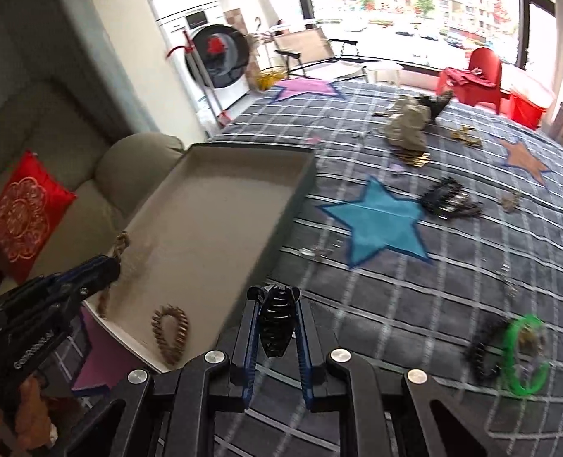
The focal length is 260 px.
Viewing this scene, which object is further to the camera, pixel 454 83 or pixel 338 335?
pixel 454 83

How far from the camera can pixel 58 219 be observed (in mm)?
621

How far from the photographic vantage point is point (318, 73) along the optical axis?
4.451ft

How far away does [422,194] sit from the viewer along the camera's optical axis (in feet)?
0.90

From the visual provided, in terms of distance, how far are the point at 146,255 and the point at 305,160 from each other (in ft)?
0.78

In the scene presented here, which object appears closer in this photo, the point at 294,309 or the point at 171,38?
the point at 294,309

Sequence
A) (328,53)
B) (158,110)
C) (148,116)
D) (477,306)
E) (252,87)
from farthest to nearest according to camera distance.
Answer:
(252,87) > (328,53) > (158,110) > (148,116) > (477,306)

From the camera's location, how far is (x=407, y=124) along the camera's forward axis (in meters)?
0.31

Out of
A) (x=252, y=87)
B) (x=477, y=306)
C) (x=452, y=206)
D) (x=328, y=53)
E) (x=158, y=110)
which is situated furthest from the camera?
(x=252, y=87)

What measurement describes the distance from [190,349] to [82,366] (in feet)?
0.58

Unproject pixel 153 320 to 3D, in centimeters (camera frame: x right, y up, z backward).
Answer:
(-14.0, -9.8, -23.9)

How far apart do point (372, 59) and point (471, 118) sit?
172.7cm

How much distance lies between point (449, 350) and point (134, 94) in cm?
112.0

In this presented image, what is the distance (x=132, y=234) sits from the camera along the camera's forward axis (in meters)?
0.31

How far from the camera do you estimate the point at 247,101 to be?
1.85 meters

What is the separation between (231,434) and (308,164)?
0.29 m

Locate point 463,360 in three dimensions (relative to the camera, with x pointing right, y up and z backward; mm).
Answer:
(160, -111, -156)

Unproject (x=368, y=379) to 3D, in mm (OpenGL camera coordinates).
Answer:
(25, -42, -60)

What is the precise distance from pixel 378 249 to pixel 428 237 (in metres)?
0.06

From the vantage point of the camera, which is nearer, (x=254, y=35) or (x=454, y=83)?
(x=454, y=83)

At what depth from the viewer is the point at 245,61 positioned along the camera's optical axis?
1.58 meters

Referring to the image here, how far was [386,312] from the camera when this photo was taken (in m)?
0.20

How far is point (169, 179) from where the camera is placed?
35.9 centimetres
